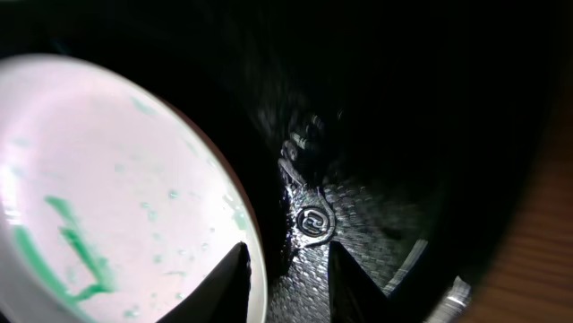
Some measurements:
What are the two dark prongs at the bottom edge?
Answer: The gripper's fingers
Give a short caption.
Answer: A gripper reaches towards a small ring-shaped item on a wet, dark surface beside a pale round dish.
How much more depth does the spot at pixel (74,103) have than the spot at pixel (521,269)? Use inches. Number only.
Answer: 1.1
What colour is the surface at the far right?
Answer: It is dark reddish brown.
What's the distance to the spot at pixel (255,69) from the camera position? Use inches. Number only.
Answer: 4.6
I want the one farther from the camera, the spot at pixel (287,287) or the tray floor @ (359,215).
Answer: spot at pixel (287,287)
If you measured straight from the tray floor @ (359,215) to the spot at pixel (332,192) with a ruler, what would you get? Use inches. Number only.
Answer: 0.6
